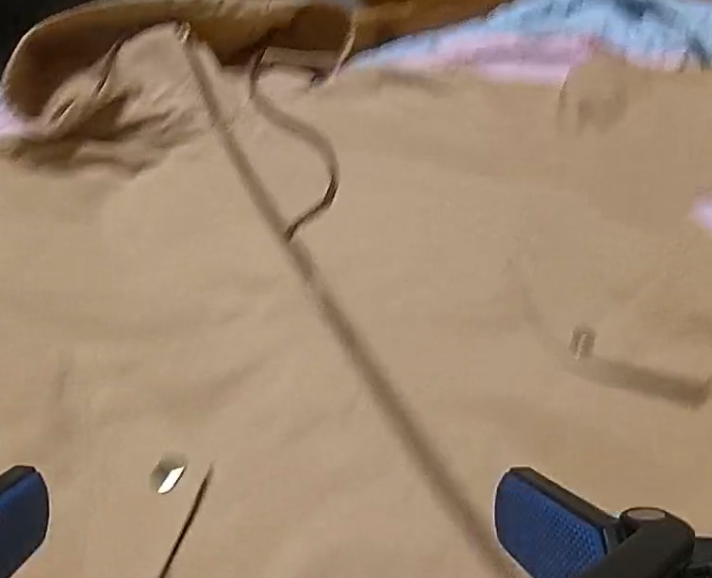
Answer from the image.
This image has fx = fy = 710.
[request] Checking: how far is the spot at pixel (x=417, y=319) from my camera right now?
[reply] 16.8 in
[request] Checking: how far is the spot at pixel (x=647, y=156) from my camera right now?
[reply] 21.5 in
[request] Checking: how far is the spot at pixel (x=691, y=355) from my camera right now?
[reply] 15.2 in
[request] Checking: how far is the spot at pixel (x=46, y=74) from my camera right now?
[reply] 20.5 in
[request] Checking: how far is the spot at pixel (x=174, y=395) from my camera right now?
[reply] 14.9 in
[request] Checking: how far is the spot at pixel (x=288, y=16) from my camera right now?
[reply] 24.1 in
